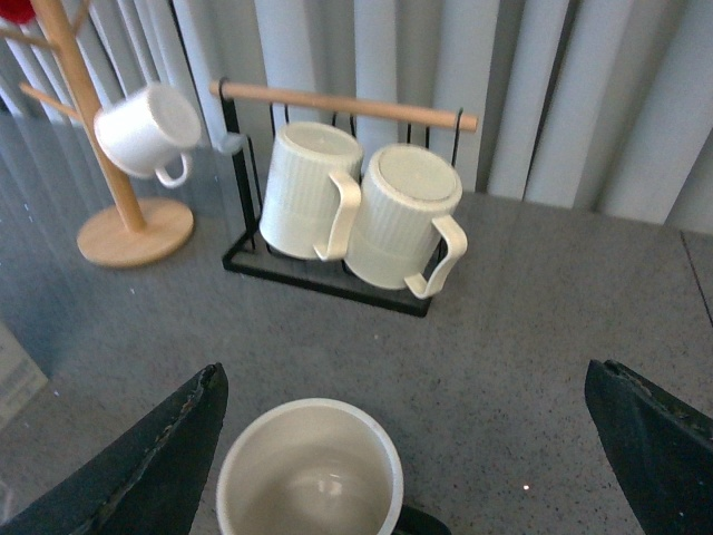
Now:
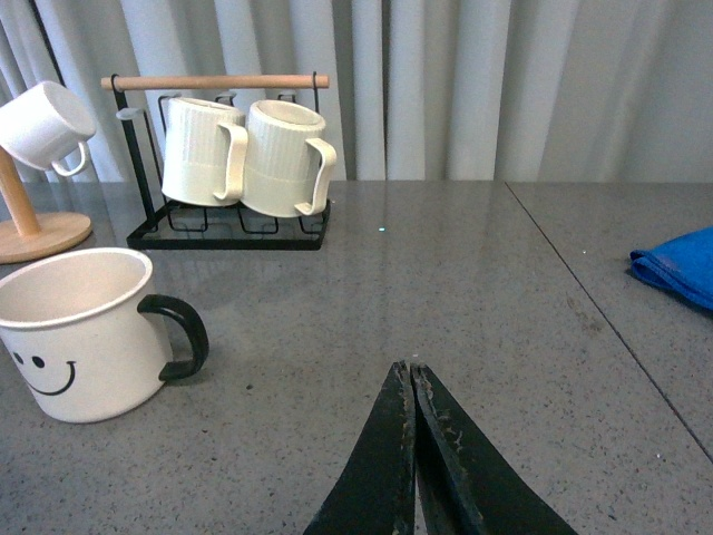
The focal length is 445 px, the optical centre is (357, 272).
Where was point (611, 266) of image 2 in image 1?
out of view
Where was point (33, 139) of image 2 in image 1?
[136, 148]
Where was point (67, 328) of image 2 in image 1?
hidden
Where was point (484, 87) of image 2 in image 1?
[692, 109]
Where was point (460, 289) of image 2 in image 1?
[588, 436]
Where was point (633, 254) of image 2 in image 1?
out of view
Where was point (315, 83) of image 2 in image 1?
[459, 125]
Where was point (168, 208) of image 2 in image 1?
hidden
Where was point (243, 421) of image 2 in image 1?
out of view
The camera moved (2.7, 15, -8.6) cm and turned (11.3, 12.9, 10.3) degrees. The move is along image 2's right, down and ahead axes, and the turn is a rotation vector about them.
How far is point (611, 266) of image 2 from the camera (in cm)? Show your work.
Match in image 1: out of view, so can't triangulate
Estimated depth ≈ 46.0 cm
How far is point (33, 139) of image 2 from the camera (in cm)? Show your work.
Match in image 1: (136, 148)
Lens distortion: small
Corrected for the turn = (136, 148) rotated by (-11.3, -12.9, -10.3) degrees = (-12, 283)
Parallax in y = 283 - 139 = 144 px
Pixels from centre = 283 - 272 = 11 px
Depth = (focal length × move down - pixels from centre × move ahead) / parallax = (445 × 15 - 11 × (-8.6)) / 144 = (6675 - (-94.6)) / 144 = 6769.6 / 144 = 47.0 cm
